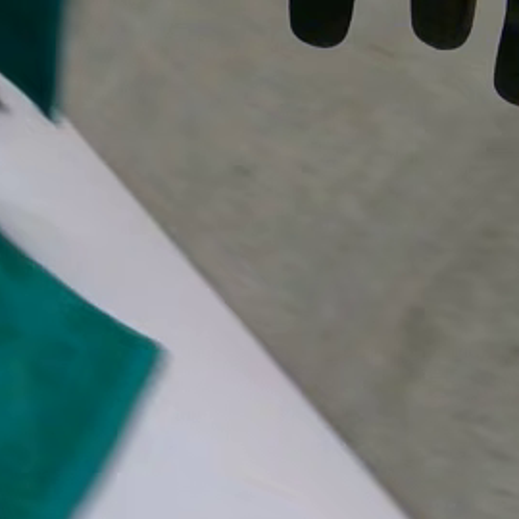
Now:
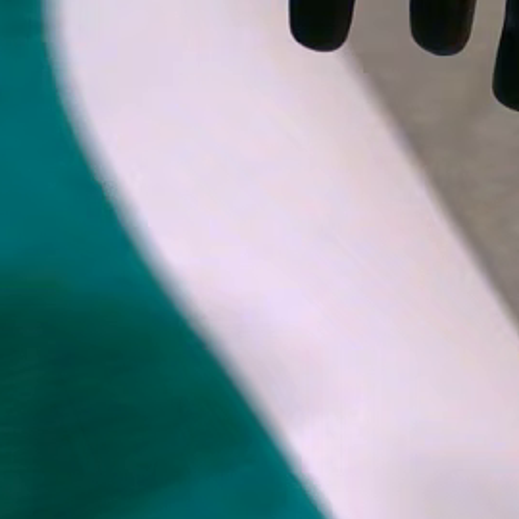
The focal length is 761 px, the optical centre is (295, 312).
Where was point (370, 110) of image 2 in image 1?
[283, 394]
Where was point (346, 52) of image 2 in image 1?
[254, 337]
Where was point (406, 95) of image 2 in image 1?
[324, 372]
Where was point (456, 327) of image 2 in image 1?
out of view
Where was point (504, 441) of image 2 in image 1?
out of view
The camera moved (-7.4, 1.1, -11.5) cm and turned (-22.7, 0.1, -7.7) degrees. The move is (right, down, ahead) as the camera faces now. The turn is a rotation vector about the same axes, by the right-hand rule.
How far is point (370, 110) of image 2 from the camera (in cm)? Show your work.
In image 1: (283, 394)
Lens distortion: small
Without the rotation = (283, 394) rotated by (22.7, -0.1, 7.7) degrees = (291, 84)
Disparity in x = 291 - 370 = -79 px
Pixels from centre = 291 - 295 = -4 px
Depth = (focal length * move right - pixels from centre * move ahead) / disparity = (761 * (-7.4) - (-4) * (-11.5)) / (-79) = (-5631.4 - 46) / (-79) = -5677.4 / (-79) = 71.9 cm
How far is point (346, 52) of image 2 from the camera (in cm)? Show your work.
In image 1: (254, 337)
Lens distortion: small
Without the rotation = (254, 337) rotated by (22.7, -0.1, 7.7) degrees = (268, 17)
Disparity in x = 268 - 346 = -78 px
Pixels from centre = 268 - 295 = -27 px
Depth = (focal length * move right - pixels from centre * move ahead) / disparity = (761 * (-7.4) - (-27) * (-11.5)) / (-78) = (-5631.4 - 310.5) / (-78) = -5941.9 / (-78) = 76.2 cm
